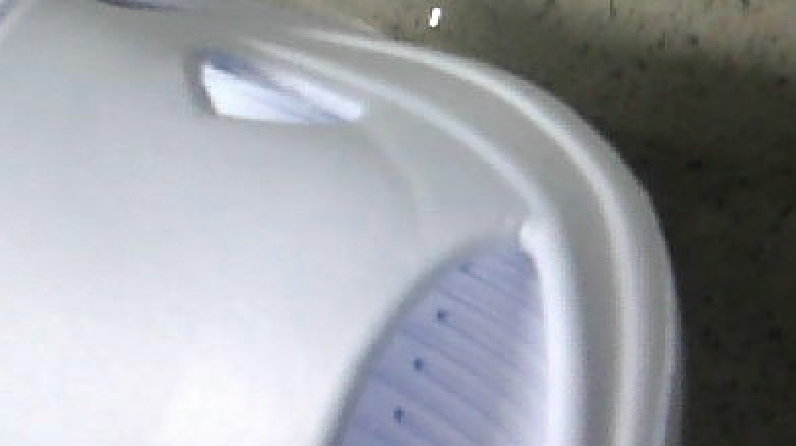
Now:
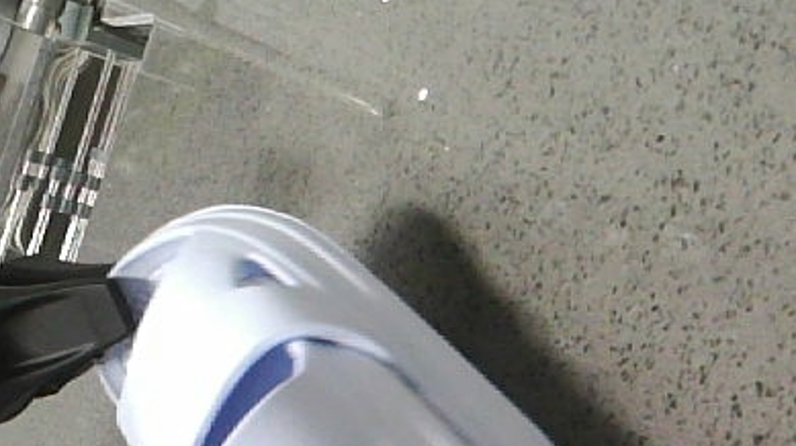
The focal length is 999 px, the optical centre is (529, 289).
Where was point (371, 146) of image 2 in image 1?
hidden
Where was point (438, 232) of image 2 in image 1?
hidden
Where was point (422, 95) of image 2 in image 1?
[433, 17]
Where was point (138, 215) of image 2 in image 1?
hidden
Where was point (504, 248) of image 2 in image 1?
hidden
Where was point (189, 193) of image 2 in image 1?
hidden
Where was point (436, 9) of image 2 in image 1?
out of view
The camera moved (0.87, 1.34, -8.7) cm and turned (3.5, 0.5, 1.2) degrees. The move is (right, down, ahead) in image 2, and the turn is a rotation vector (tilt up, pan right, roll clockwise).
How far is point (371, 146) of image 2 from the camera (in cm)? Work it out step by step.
In image 1: hidden, so can't triangulate
Estimated depth ≈ 44.5 cm
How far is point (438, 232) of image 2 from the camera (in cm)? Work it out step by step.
In image 1: hidden, so can't triangulate
Estimated depth ≈ 37.7 cm
